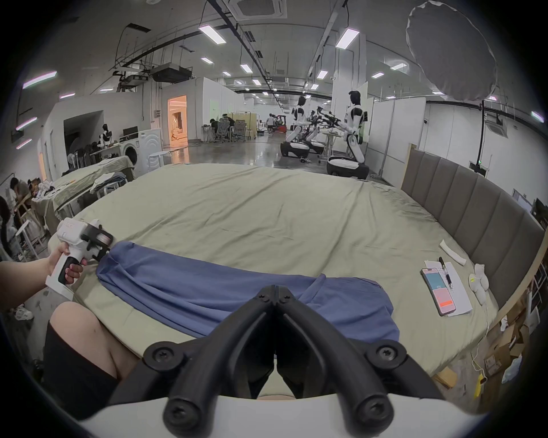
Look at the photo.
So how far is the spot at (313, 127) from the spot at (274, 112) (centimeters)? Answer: It comes to 323.7 cm.
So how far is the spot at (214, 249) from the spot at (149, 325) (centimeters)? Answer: It comes to 23.5 cm.
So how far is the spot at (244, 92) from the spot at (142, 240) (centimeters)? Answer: It comes to 898.5 cm.
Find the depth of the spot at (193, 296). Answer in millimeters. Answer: About 262 mm.
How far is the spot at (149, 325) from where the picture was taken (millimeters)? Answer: 193 mm.
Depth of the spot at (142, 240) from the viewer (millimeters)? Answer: Roughly 375 mm from the viewpoint.
